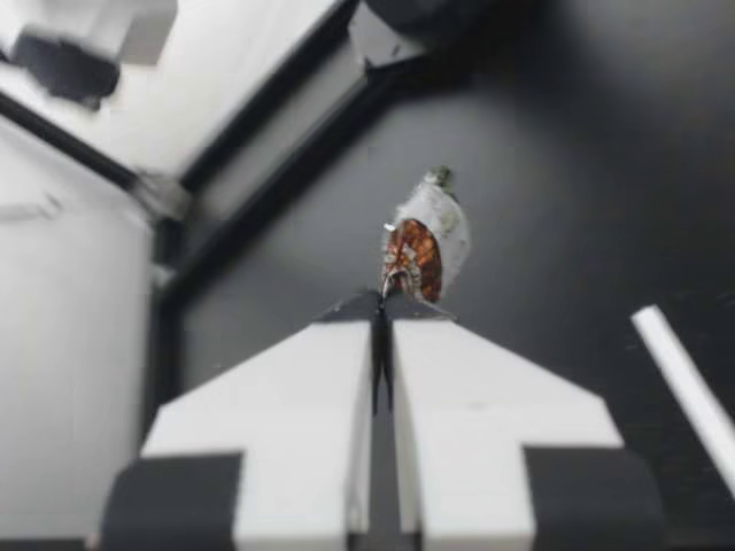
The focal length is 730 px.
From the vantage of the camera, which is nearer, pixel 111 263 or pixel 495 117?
pixel 495 117

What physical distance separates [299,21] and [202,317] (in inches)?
14.45

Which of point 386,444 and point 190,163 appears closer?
point 386,444

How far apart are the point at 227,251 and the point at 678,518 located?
513mm

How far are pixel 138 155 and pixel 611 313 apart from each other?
0.674 metres

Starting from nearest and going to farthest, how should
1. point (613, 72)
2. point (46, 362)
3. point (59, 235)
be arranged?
point (613, 72)
point (46, 362)
point (59, 235)

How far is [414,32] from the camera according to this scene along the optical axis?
1.868ft

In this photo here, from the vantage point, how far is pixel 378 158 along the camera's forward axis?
571mm

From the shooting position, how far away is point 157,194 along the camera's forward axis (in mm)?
848

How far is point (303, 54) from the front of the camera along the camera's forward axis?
0.760 metres

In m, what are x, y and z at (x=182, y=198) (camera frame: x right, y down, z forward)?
(-0.243, -0.086, 0.856)

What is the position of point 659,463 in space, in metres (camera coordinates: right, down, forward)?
(0.110, 0.078, 0.298)

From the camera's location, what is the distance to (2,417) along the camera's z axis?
0.579 m

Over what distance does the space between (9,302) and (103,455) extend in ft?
0.528

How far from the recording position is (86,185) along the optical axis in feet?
2.678

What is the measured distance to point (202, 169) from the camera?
2.763ft

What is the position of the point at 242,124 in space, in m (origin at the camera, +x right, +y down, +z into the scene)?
(-0.162, -0.162, 0.807)

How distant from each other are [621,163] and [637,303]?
0.086m

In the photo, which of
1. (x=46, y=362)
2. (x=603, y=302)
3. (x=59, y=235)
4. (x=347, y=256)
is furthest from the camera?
(x=59, y=235)

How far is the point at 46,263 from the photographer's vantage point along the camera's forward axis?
2.321 feet

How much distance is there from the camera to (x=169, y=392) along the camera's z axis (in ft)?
2.170

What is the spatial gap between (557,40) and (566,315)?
203 millimetres

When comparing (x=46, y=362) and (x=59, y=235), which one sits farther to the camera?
(x=59, y=235)
